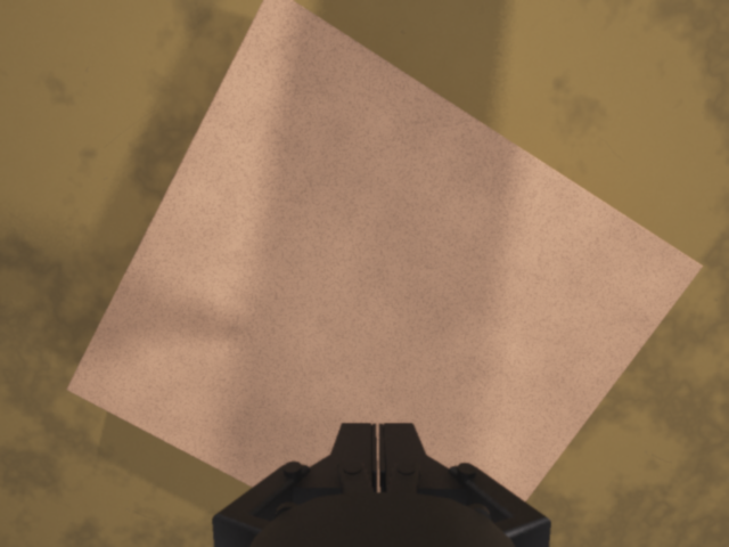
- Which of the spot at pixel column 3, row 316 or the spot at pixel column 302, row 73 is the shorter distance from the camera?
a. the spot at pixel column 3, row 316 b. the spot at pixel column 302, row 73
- b
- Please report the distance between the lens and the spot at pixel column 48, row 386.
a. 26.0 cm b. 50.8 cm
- a
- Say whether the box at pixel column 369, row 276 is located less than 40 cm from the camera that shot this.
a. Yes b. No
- a
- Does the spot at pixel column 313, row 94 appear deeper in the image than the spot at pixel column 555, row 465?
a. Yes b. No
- b
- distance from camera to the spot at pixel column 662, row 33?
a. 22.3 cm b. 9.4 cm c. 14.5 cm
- a
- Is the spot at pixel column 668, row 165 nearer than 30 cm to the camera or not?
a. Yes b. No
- a
